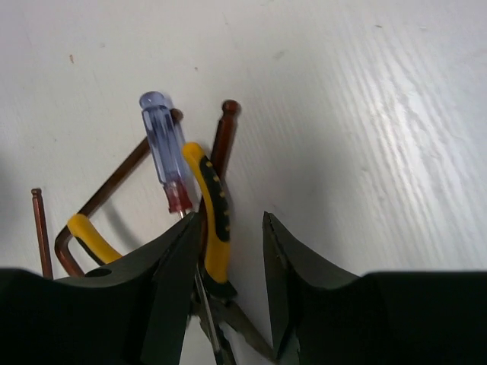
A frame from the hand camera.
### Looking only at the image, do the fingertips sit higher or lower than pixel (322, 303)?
Higher.

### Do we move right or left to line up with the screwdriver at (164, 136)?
Left.

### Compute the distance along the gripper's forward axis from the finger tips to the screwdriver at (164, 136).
About 2.1 in.

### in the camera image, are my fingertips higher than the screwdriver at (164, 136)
No.

